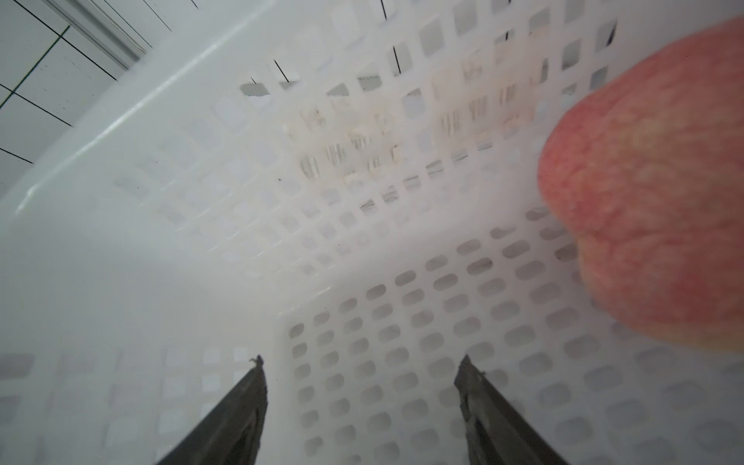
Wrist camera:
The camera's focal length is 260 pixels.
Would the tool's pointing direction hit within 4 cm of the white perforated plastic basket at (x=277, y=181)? no
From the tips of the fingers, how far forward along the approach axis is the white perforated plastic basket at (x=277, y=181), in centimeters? 5.5 cm
